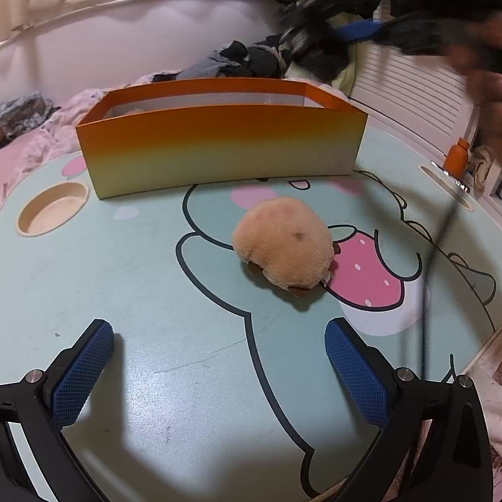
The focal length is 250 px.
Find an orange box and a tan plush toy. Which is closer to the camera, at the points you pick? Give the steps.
Orange box: pixel (198, 131), depth ≈ 17.1 cm
Tan plush toy: pixel (279, 237), depth ≈ 12.0 cm
Compare the depths: 12.0 < 17.1
Answer: tan plush toy
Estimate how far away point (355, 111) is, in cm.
18.6
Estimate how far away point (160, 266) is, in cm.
15.0
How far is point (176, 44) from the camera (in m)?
0.939
